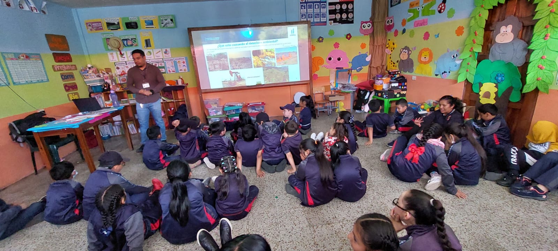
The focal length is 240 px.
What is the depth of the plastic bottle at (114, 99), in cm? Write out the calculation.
Edges: (111, 89), (116, 107)
Physical size ≈ 35.6 cm
Size in the image = sqrt((116 - 111)^2 + (107 - 89)^2) = 19 px
Distance from the camera = focal length * physical size / size in the image = 240 * 35.6 / 19 = 449.7 cm
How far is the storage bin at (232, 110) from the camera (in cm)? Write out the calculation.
Edges: (223, 110), (241, 109)
Physical size ≈ 38.9 cm
Size in the image = sqrt((241 - 223)^2 + (110 - 109)^2) = 18 px
Distance from the camera = focal length * physical size / size in the image = 240 * 38.9 / 18 = 518.7 cm
